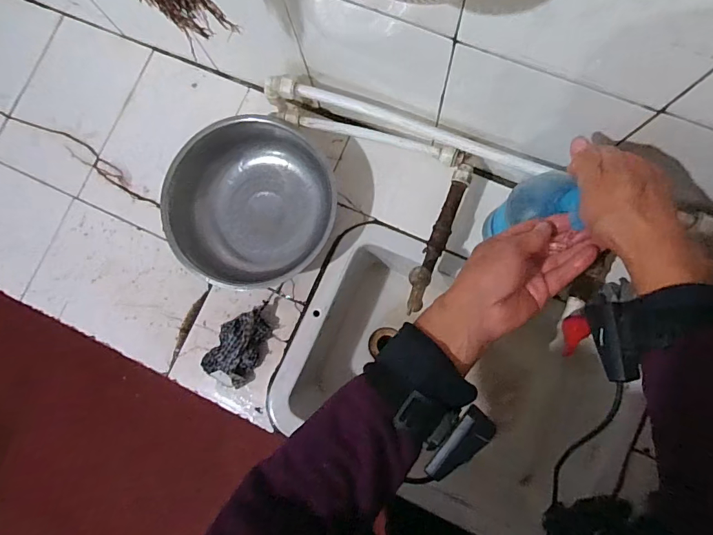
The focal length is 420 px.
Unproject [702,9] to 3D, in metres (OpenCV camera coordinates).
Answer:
(0.241, -0.180, 0.293)

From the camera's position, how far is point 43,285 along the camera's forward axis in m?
0.798

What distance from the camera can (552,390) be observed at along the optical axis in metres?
0.806

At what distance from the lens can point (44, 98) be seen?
832mm

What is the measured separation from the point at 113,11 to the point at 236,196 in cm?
40.1

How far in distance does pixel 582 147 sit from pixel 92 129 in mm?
842

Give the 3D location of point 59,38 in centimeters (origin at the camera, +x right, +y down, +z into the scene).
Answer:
(-57.7, -44.5, 81.9)

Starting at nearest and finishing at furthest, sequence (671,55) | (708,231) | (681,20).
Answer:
1. (681,20)
2. (671,55)
3. (708,231)

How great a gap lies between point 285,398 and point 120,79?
2.215ft

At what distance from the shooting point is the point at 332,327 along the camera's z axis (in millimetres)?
876

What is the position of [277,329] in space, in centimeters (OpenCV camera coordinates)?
(-13.3, 10.4, 70.7)

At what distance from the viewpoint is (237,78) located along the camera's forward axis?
2.494ft

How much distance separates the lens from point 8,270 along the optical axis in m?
0.809

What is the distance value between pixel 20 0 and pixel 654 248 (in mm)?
1165

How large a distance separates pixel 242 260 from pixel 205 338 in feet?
0.489

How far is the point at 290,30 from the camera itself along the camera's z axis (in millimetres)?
534

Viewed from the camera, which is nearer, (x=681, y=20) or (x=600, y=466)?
(x=681, y=20)

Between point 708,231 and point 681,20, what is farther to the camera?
point 708,231

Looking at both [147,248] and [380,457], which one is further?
[147,248]

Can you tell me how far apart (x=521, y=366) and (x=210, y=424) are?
0.597 metres

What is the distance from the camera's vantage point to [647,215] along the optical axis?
1.166 ft

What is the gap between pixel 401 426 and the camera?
1.192ft

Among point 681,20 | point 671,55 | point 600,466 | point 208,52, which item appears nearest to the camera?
point 681,20
